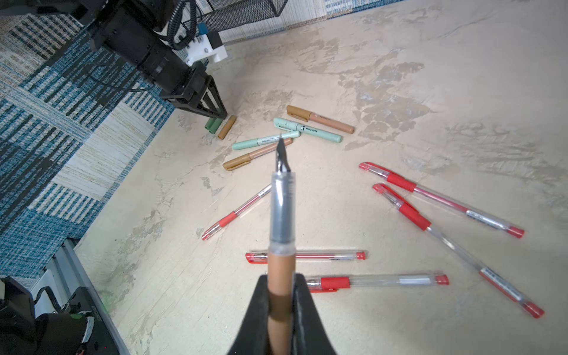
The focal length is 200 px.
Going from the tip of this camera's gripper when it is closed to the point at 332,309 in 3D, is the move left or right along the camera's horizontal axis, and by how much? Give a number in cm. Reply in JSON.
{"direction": "right", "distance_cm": 5.4}

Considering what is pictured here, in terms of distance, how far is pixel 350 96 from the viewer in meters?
0.334

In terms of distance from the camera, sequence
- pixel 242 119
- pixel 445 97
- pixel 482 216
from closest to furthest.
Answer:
1. pixel 482 216
2. pixel 445 97
3. pixel 242 119

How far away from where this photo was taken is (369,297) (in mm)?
197

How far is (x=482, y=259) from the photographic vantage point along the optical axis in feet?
0.577

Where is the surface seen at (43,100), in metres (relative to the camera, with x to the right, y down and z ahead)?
(-0.547, -0.161, 0.461)

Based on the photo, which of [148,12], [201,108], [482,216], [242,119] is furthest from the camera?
[242,119]

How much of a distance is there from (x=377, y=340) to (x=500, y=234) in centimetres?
14.2

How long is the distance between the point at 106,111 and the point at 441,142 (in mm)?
751

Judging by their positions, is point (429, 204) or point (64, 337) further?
point (64, 337)

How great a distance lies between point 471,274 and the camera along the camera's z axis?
0.573 ft

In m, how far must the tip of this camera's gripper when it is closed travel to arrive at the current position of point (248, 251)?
0.197

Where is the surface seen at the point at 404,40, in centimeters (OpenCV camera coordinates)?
(21.1, -21.5, 34.1)

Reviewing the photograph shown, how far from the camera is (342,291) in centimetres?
20.9

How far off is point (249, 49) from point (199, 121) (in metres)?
0.262

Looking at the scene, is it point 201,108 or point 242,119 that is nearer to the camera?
point 201,108

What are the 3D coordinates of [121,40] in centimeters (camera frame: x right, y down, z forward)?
(-21.5, -17.1, 27.1)

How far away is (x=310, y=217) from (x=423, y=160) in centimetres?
14.9

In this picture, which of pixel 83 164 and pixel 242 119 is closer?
pixel 242 119

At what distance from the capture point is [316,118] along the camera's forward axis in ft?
1.081

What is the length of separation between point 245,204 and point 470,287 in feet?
0.870

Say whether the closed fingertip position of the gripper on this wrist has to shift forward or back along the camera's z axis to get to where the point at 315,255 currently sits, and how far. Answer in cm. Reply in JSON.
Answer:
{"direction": "forward", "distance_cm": 14.0}

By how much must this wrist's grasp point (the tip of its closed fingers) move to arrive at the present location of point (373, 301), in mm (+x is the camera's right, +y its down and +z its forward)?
(91, 65, 100)

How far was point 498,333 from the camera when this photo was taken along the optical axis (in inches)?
6.04

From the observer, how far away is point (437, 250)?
0.630ft

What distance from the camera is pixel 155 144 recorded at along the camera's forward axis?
0.569 meters

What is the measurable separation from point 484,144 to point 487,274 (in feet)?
0.425
